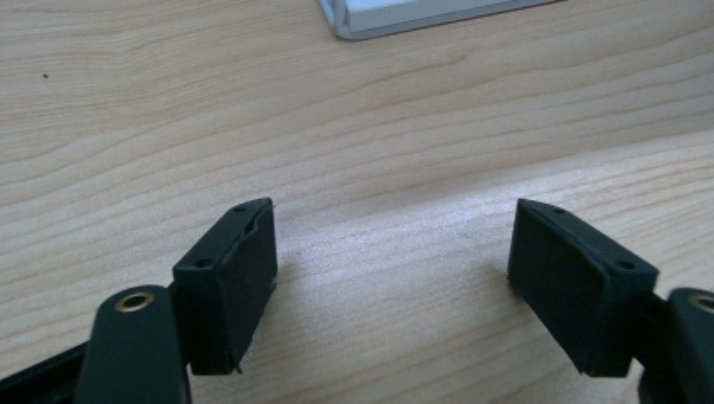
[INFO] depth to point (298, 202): 0.120 metres
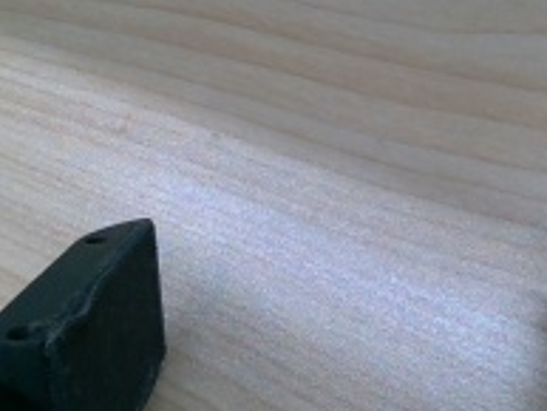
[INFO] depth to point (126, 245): 0.083 metres
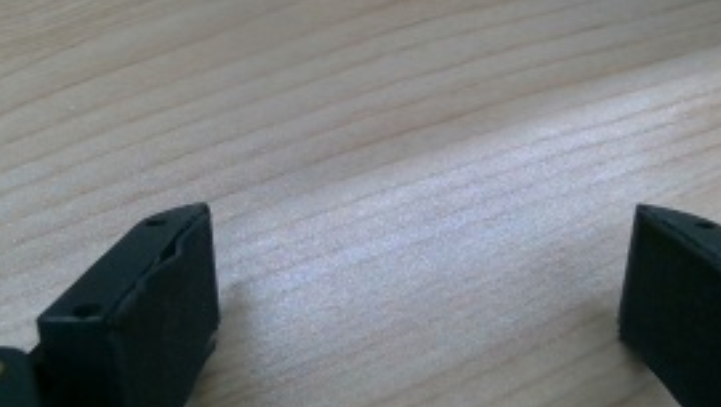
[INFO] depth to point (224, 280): 0.110 metres
